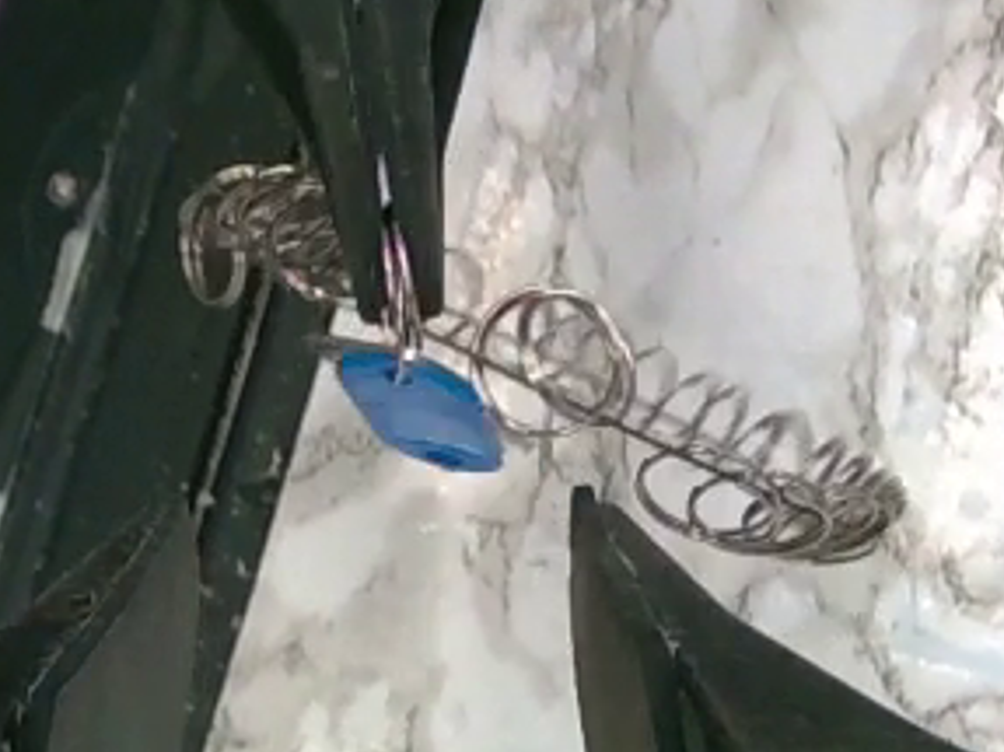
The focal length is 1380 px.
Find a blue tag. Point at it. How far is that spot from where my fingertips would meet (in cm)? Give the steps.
Where the fingertips would meet: at (379, 535), depth ≈ 14.9 cm
Blue tag: at (421, 407), depth ≈ 21.9 cm
Forward = object depth - fingertip depth = 21.9 - 14.9 = 7.0 cm
Right of the fingertips ≈ 0.4 cm
Down from the fingertips ≈ -1.1 cm
Straight-line distance = sqrt(forward^2 + right^2 + down^2) = sqrt(7.0^2 + 0.4^2 + (-1.1)^2) = 7.1 cm
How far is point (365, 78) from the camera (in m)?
0.192
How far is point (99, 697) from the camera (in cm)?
10.5
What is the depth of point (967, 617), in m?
0.390
